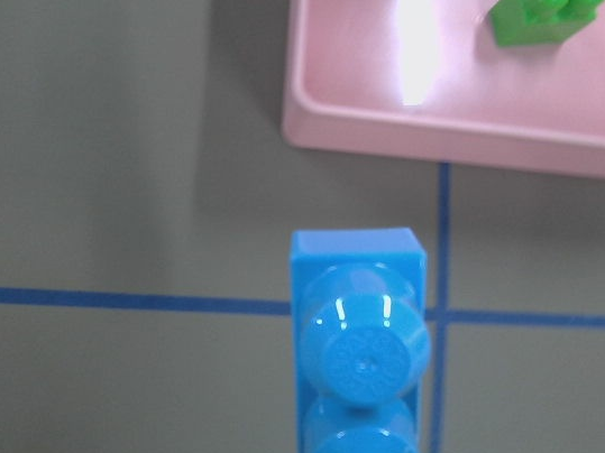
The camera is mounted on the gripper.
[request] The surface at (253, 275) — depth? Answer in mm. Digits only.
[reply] 357
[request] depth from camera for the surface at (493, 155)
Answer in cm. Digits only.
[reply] 35.5
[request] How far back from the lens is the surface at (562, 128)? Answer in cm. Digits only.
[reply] 41.2
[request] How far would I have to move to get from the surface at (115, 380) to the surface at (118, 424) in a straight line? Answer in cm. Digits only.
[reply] 2.7
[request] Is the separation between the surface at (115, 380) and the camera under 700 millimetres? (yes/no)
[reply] yes
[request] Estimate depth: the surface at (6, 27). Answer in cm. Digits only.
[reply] 34.7
